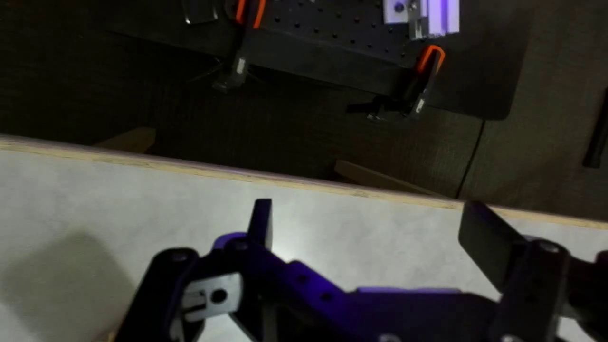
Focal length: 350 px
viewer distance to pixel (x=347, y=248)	49.0 centimeters.
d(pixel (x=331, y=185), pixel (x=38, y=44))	107.5 centimeters.
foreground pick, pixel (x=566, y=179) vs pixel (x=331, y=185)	Pixel (x=331, y=185).
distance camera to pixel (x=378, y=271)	51.3 centimeters.
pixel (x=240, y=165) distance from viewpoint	125.2 centimeters.
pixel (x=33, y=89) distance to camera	105.0 centimeters.
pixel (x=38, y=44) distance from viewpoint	103.2 centimeters.
